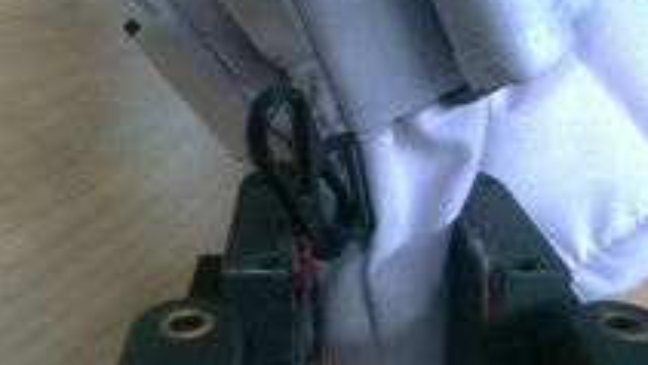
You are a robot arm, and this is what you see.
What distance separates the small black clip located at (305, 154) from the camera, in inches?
3 in
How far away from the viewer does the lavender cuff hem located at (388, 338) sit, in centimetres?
9 cm
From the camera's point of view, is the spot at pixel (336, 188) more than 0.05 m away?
yep
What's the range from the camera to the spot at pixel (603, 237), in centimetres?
10 cm
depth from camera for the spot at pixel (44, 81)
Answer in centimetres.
21 cm
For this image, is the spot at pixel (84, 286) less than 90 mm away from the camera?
nope
